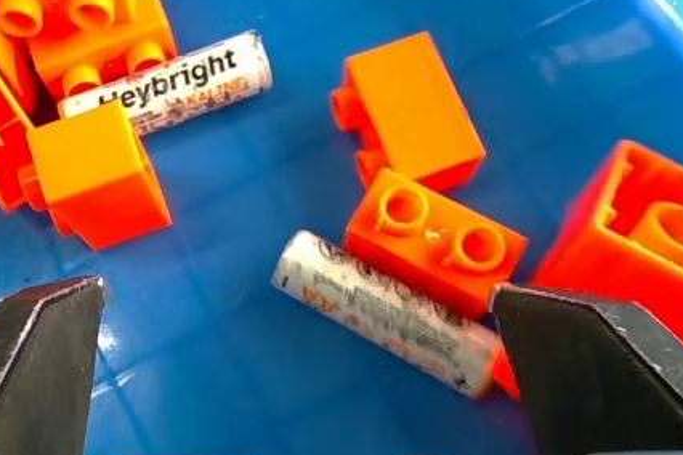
distance from camera to the AA battery at [425, 334]: 12.0 centimeters
gripper opening for the AA battery at [425, 334]: 1.3 centimeters
object length the AA battery at [425, 334]: 4.4 centimeters
the orange brick at [96, 178] width across: 2.0 centimeters
